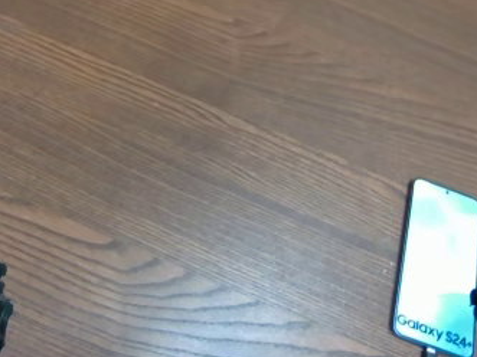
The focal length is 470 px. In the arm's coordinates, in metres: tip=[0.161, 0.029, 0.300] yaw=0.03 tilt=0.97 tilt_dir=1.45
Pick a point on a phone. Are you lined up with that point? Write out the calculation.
Phone: pixel (438, 269)
Where the gripper would land if lowered vertically: (142, 355)
Error right in the image ~ 0.267 m
Error up in the image ~ 0.076 m
Image right, in the arm's axes = (cos(yaw), sin(yaw)) = (cos(0.03), sin(0.03)) = (1.000, 0.030)
Image up, in the arm's axes = (-sin(yaw), cos(yaw)) = (-0.030, 1.000)
Move = error right * image right + error up * image up = 0.267 * (1.000, 0.030) + 0.076 * (-0.030, 1.000) = (0.265, 0.084) m
New position = tip + move = (0.161, 0.029) + (0.265, 0.084) = (0.426, 0.113) m
Length of the move = sqrt(0.265**2 + 0.084**2) = 0.278 m
Lined up (within 0.02 m)? 0.278 >= 0.02, so no
